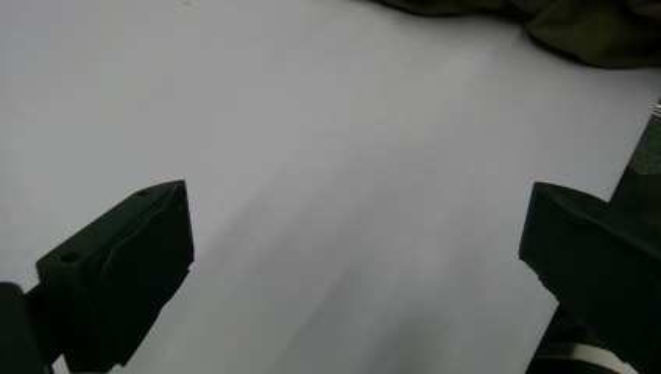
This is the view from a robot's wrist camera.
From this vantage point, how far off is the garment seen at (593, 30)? Depth: 195 mm.
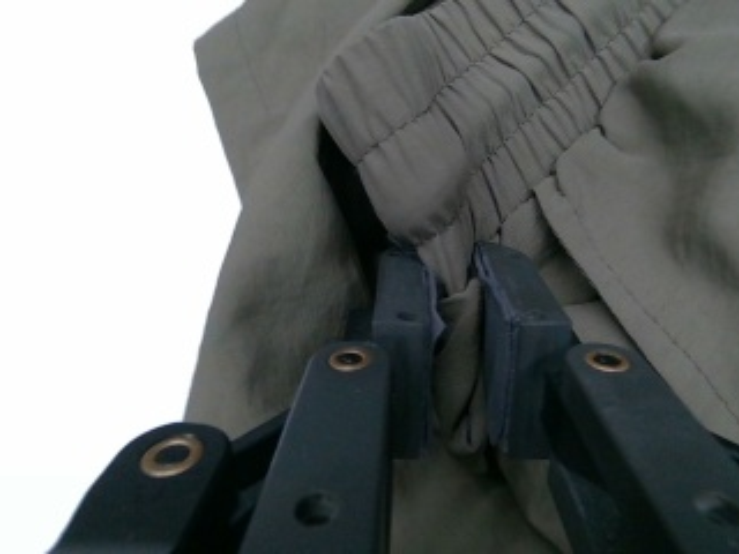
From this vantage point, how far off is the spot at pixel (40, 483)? Depth: 149 mm.
